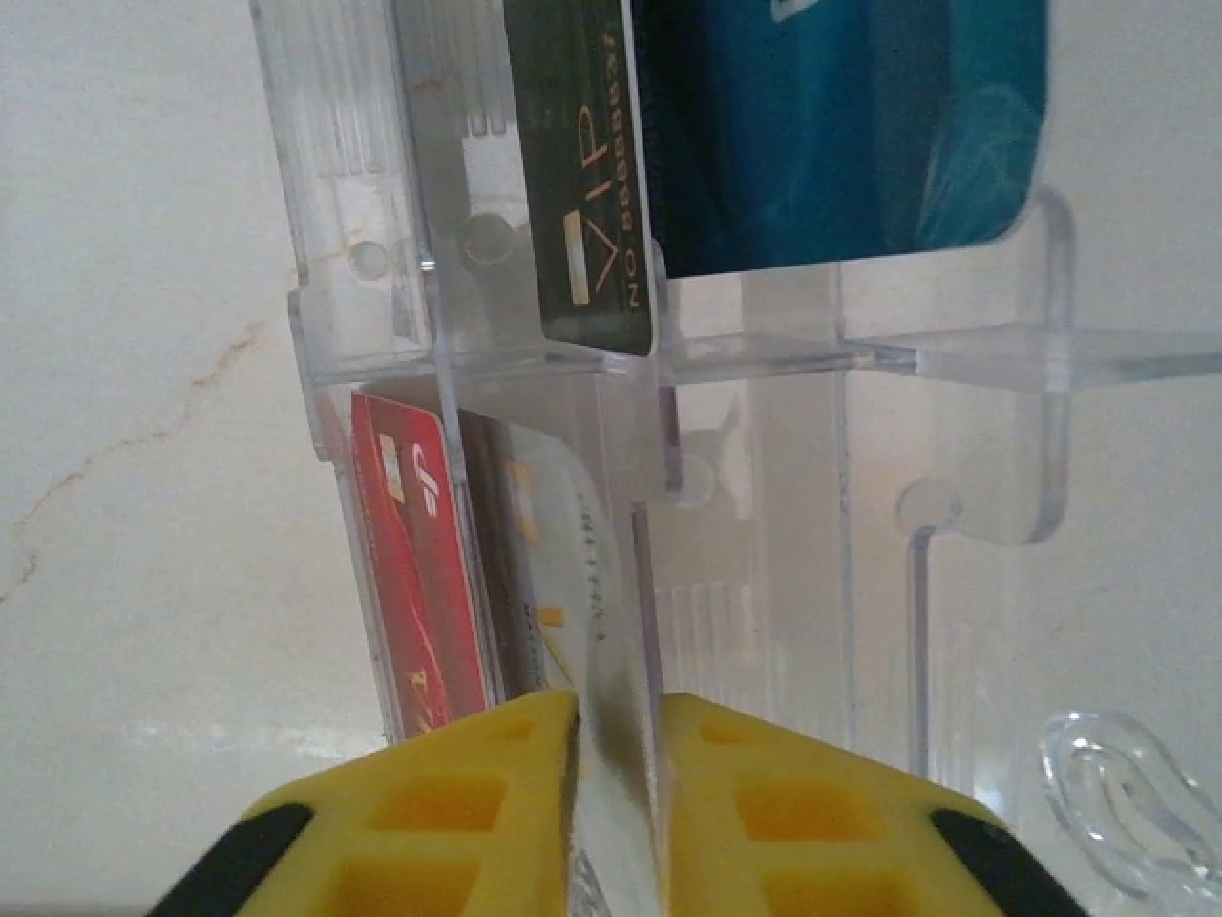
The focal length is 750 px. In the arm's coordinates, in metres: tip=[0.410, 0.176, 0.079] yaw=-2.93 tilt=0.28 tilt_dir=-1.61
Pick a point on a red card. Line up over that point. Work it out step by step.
Red card: pixel (413, 575)
Spot straight below the gripper: (595, 563)
Error right in the picture ≈ -0.032 m
Error up in the picture ≈ 0.008 m
Picture right, in the arm's axes = (cos(yaw), sin(yaw)) = (cos(-2.93), sin(-2.93)) = (-0.978, -0.210)
Picture up, in the arm's axes = (-sin(yaw), cos(yaw)) = (0.210, -0.978)
Move = error right × picture right + error up × picture up = -0.032 × (-0.978, -0.210) + 0.008 × (0.210, -0.978) = (0.033, -0.001) m
New position = tip + move = (0.410, 0.176) + (0.033, -0.001) = (0.443, 0.175) m
Distance to move = √(0.033² + (-0.001)²) = 0.033 m
Lined up before moving (within 0.02 m)? 0.033 ≥ 0.02, so no
